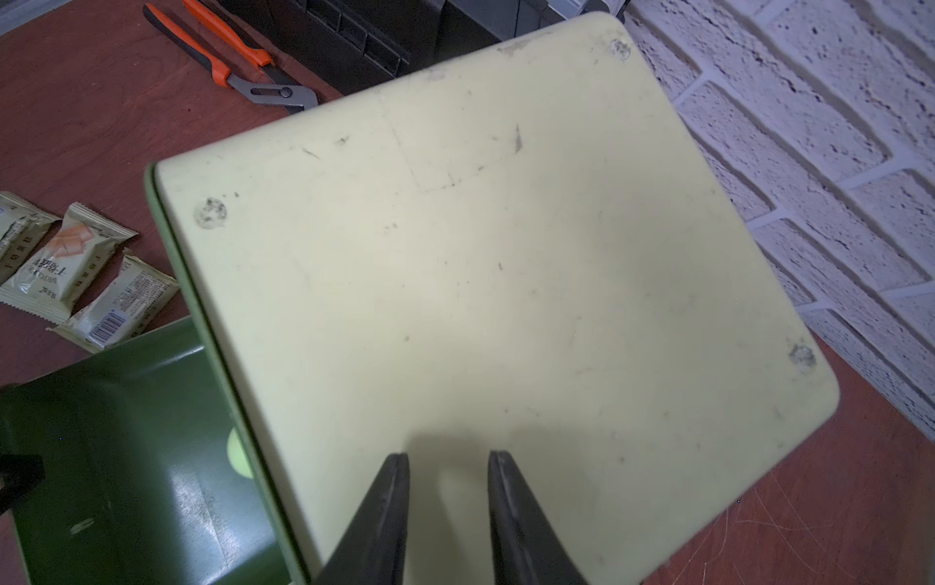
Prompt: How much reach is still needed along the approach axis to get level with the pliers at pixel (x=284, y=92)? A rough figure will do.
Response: 0.33 meters ahead.

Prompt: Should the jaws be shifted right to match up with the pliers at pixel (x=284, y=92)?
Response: no

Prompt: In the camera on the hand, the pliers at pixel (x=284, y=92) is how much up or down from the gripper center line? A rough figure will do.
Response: You need 0.11 meters up.

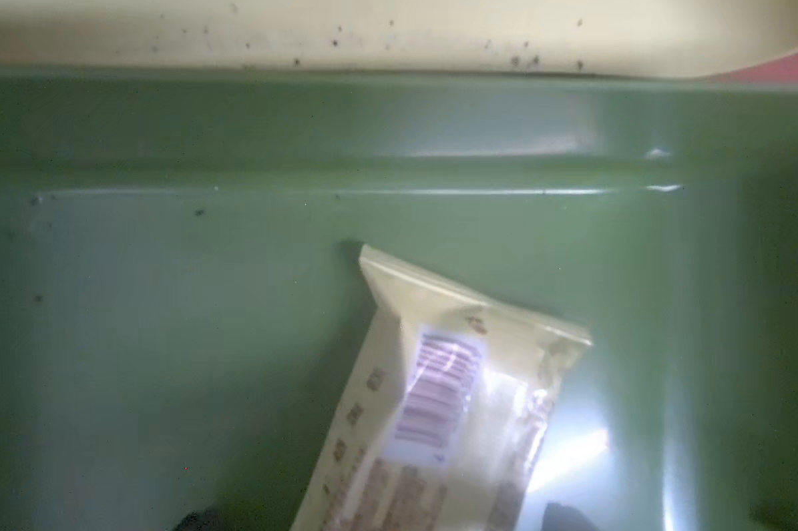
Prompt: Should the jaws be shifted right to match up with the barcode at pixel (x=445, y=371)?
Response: yes

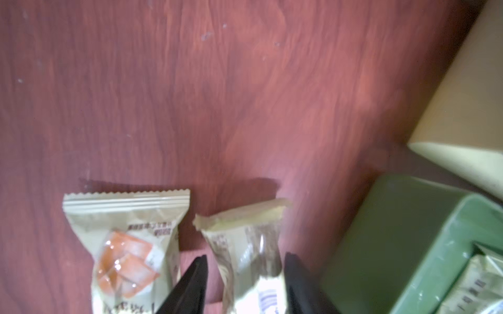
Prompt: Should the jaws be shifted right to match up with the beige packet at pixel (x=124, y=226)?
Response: no

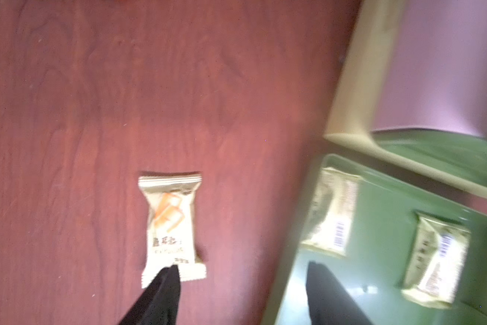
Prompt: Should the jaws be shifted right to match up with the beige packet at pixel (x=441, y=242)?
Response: yes

